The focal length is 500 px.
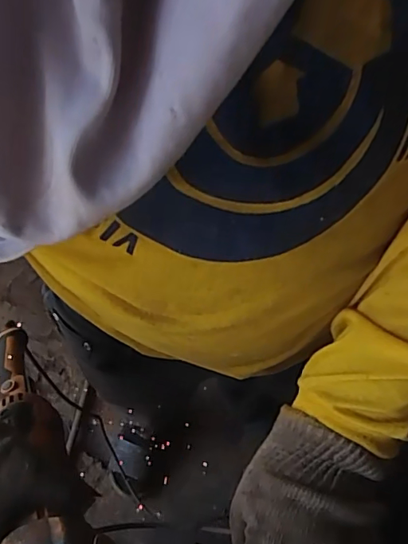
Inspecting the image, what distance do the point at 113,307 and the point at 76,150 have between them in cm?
16.1

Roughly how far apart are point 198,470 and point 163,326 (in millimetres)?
912

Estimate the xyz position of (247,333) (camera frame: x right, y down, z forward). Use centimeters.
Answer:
(2.5, 3.8, 29.9)

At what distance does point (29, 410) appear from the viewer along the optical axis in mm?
402

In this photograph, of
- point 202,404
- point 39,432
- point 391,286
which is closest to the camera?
point 391,286

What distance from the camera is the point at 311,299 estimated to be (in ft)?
0.945

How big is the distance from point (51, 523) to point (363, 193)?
0.270 metres

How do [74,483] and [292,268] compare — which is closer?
[292,268]

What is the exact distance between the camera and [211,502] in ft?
3.545

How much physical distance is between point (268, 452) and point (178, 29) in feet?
0.802

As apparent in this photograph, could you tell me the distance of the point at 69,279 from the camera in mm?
297

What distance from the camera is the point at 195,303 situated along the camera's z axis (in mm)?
278

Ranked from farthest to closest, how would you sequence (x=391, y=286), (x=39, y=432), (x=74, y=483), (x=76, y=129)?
(x=39, y=432) → (x=74, y=483) → (x=391, y=286) → (x=76, y=129)

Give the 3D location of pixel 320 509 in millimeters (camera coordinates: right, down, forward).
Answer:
(67, 134, 270)

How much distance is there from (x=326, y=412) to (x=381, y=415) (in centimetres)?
2.9

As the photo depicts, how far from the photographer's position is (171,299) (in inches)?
10.94

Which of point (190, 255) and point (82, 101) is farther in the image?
point (190, 255)

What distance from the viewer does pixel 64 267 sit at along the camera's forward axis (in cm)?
28.2

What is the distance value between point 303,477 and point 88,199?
0.216 m

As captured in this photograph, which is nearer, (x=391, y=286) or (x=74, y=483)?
(x=391, y=286)

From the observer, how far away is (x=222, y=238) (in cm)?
25.2

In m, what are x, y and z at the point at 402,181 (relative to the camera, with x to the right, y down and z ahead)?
(0.091, -0.038, 0.264)

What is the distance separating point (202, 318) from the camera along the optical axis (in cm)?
28.5
